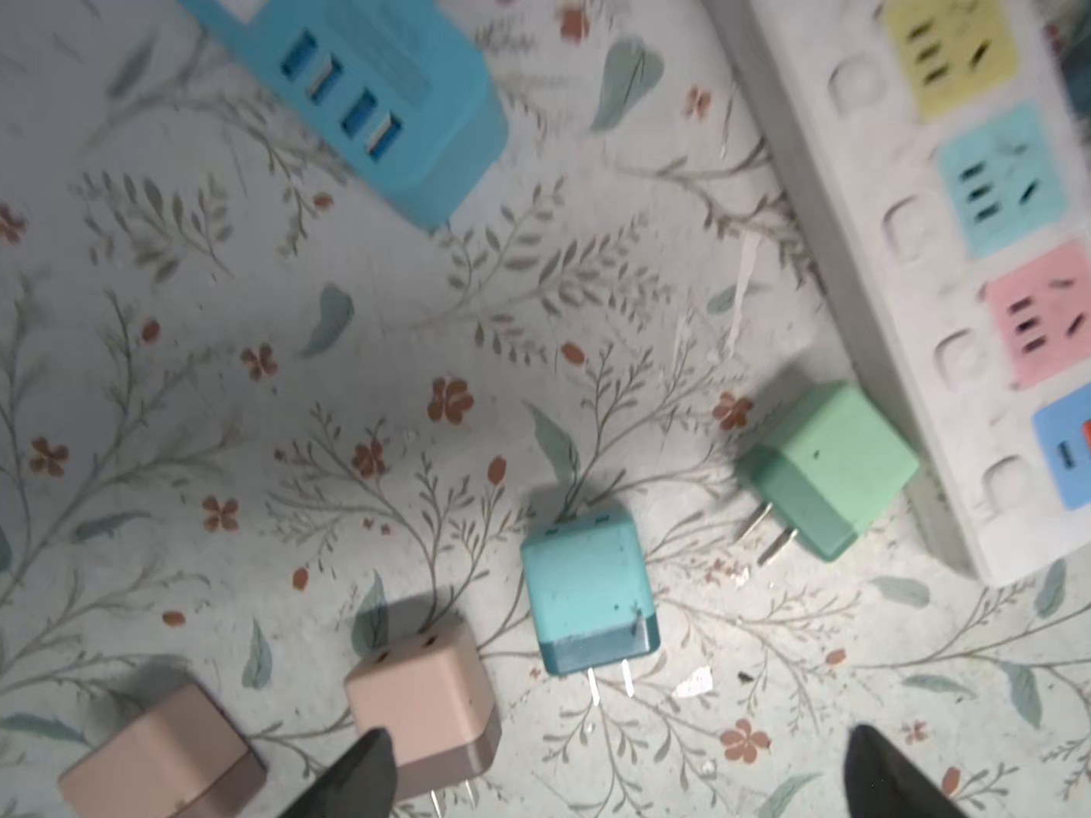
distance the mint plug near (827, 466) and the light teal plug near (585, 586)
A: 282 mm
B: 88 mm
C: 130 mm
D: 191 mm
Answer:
B
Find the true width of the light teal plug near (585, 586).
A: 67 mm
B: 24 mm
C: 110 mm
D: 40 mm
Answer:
D
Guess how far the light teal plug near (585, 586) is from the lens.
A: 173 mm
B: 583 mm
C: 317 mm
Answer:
A
